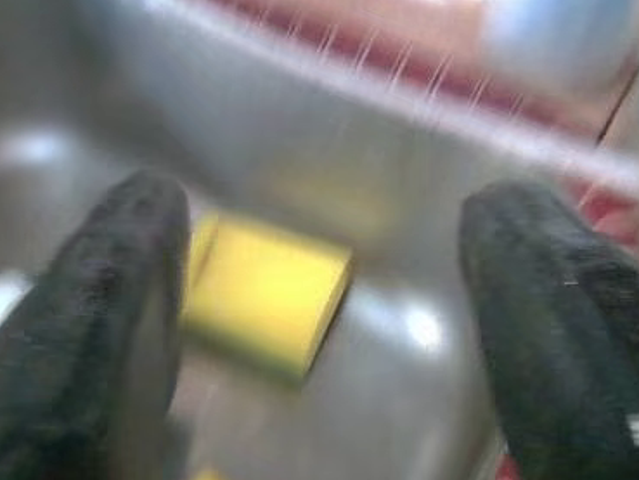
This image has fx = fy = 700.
How far away does pixel (355, 165) sit from the point where this was shot (cm)? Roughly is fine.
35 cm

I'd like the distance from the camera to pixel (535, 160). Answer in cm. Roughly is fine.
28 cm

So how far away from us is pixel (399, 200) in this picture (cm)? Roughly is fine.
35 cm

